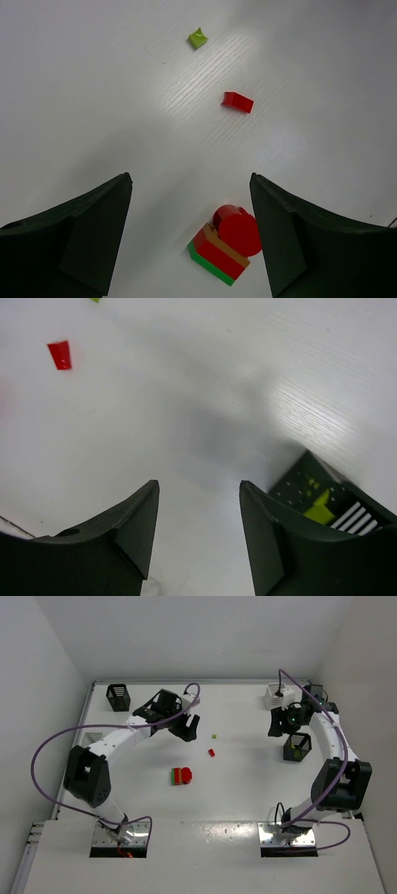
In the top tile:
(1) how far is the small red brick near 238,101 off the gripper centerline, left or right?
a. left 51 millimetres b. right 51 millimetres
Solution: b
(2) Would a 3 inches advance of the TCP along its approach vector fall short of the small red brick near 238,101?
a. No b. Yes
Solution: b
